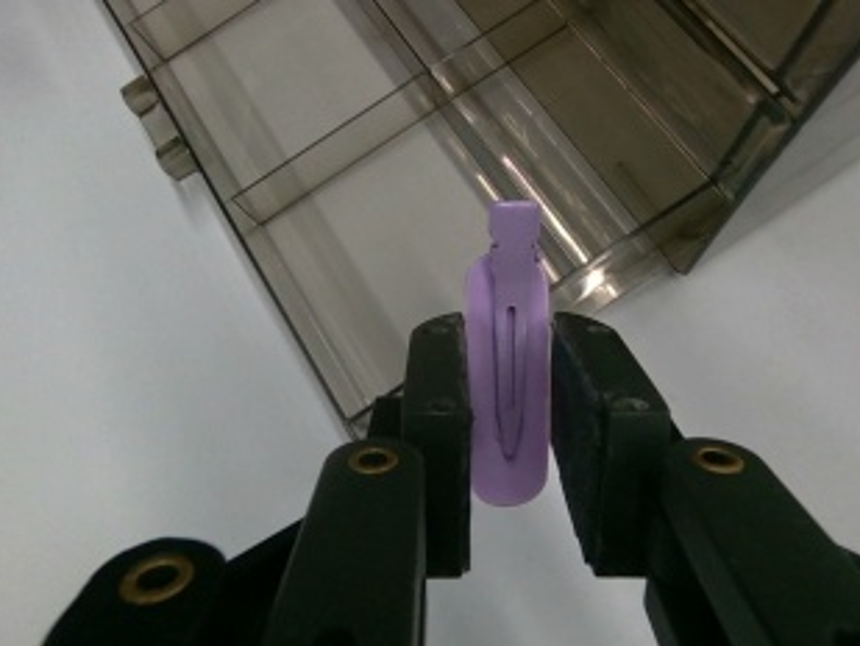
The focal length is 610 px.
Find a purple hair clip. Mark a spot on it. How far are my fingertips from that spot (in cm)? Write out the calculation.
Where the fingertips would meet: pixel (508, 369), depth ≈ 11.2 cm
Purple hair clip: pixel (507, 377), depth ≈ 9.5 cm
Ahead = object depth - fingertip depth = 9.5 - 11.2 = -1.7 cm
Right of the fingertips ≈ -0.1 cm
Down from the fingertips ≈ 0.0 cm
Distance = sqrt(ahead^2 + right^2 + down^2) = sqrt((-1.7)^2 + (-0.1)^2 + 0.0^2) = 1.7 cm
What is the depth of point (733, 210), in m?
0.124
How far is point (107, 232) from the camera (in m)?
0.186
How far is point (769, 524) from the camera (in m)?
0.060
